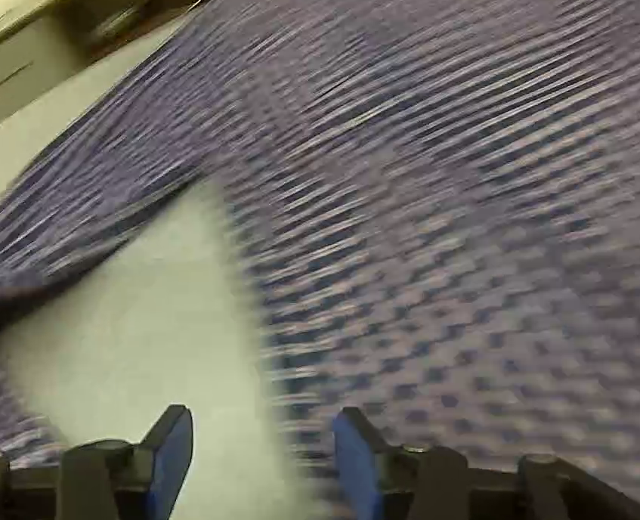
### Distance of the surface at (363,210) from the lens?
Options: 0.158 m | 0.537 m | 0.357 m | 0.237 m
0.237 m

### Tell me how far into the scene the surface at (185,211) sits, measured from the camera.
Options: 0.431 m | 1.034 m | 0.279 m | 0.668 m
0.279 m

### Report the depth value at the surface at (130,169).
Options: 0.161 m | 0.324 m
0.324 m

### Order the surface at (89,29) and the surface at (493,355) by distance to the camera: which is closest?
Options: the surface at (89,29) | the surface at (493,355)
the surface at (493,355)

